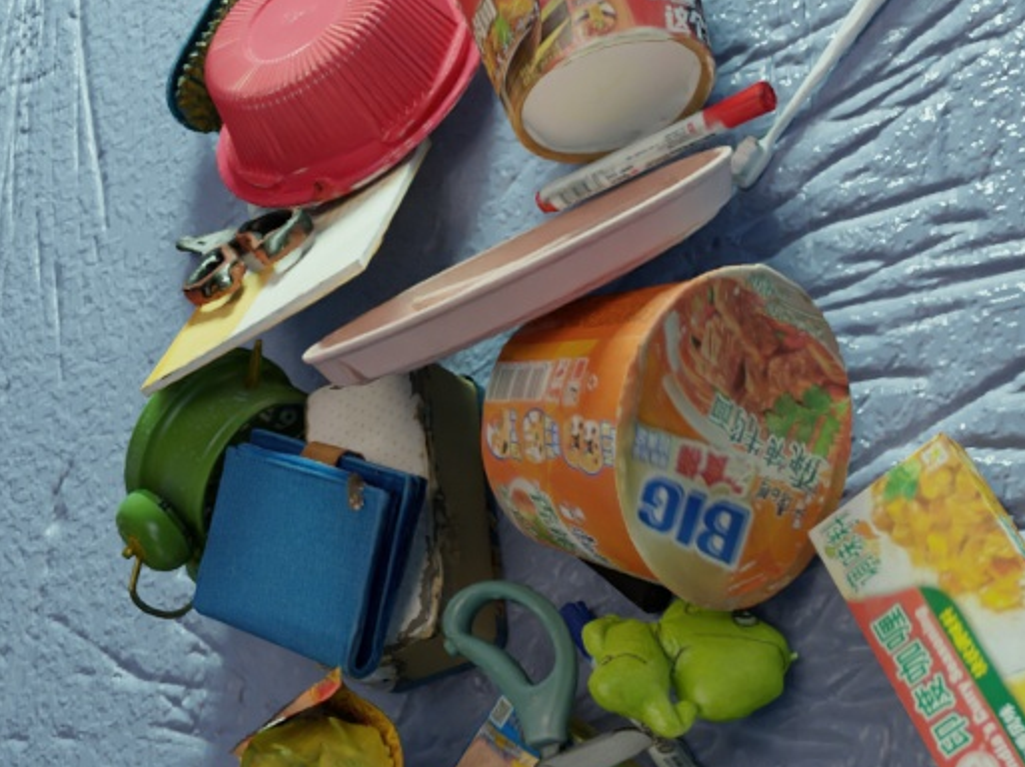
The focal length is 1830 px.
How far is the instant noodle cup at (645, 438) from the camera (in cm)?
83.5
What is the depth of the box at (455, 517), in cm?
96.7
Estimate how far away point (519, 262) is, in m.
0.875
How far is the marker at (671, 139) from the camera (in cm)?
95.1
